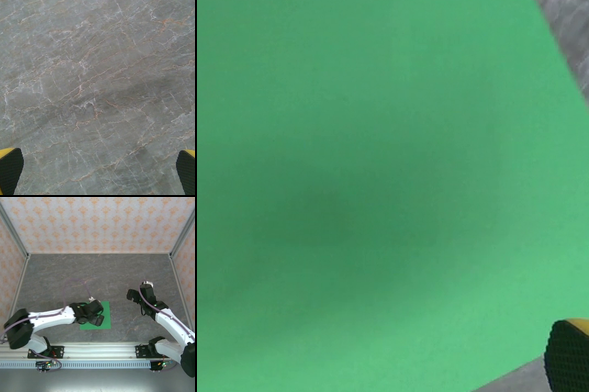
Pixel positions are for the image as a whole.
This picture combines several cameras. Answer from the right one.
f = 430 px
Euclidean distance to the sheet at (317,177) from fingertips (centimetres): 7
